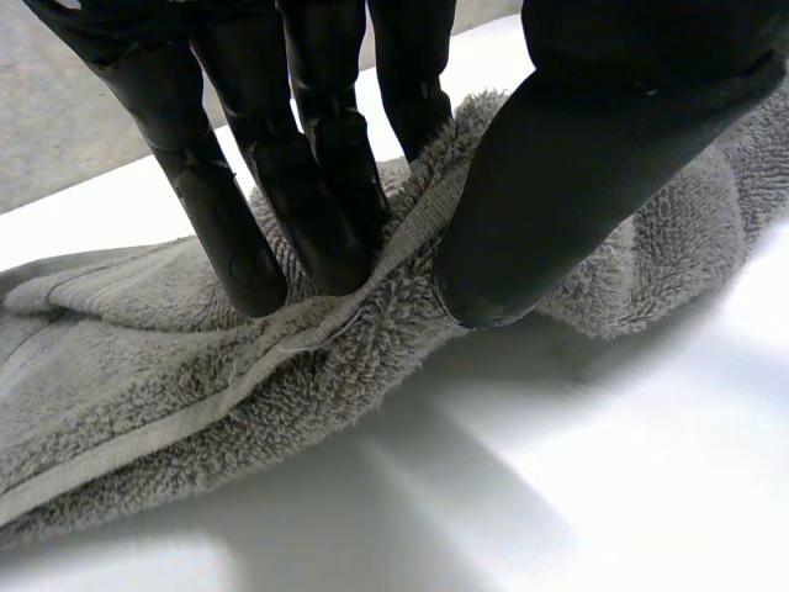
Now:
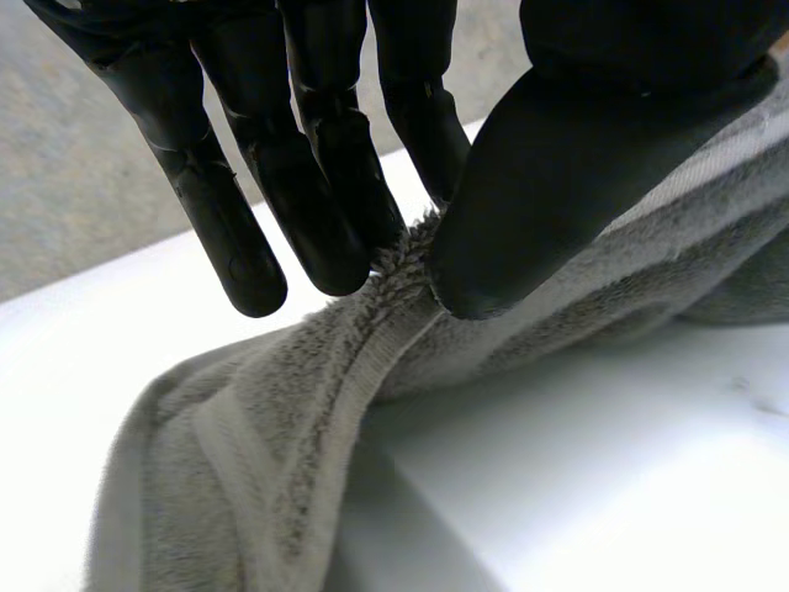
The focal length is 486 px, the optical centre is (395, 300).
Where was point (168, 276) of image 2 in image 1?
[33, 240]
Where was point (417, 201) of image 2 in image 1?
hidden
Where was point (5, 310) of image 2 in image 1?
out of view
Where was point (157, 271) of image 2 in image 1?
[23, 234]
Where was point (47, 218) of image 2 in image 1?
out of view
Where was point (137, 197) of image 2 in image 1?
[1, 150]
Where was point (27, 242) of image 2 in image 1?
out of view
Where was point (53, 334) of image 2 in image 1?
out of view
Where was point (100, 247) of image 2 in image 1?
out of view
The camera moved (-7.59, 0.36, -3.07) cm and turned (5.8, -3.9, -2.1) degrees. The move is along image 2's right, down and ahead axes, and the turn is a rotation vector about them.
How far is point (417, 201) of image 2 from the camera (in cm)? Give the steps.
Same point in image 1: hidden, so can't triangulate
Depth ≈ 57.9 cm
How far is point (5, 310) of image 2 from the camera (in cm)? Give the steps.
Same point in image 1: out of view, so can't triangulate
Depth ≈ 58.2 cm
